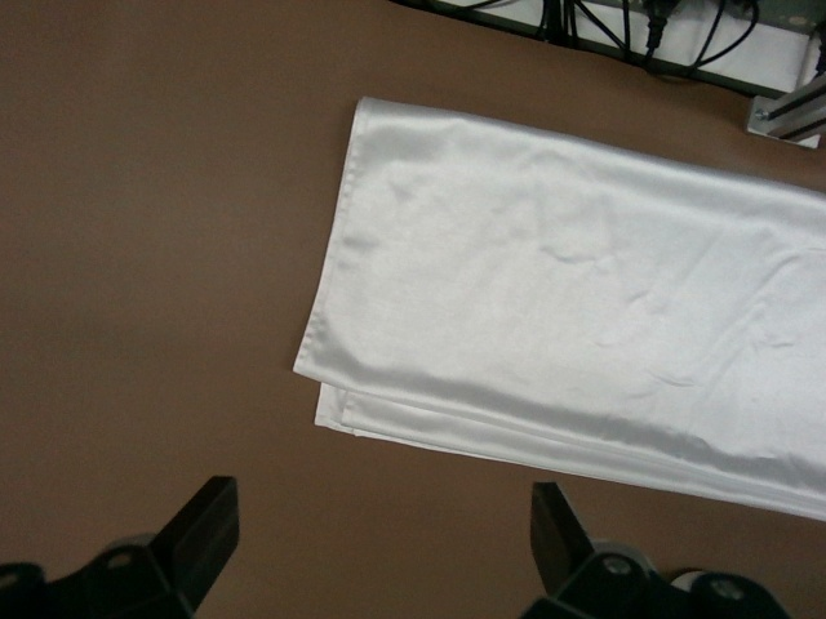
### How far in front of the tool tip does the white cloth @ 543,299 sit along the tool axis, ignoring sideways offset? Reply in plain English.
The white cloth @ 543,299 lies ahead of the gripper tips, along the gripper axis, by 39.0 cm.

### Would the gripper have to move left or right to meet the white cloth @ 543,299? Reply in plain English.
In this image, the white cloth @ 543,299 sits on the gripper's right.

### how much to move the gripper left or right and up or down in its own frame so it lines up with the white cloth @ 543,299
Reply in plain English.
The in-plane displacement from the gripper axis to the white cloth @ 543,299 amounts to 14.9 cm right and 4.5 cm up.

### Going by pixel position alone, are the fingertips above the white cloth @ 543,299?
No.

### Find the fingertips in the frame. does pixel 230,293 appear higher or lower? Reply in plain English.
In the frame, pixel 230,293 appears higher than the fingertips.

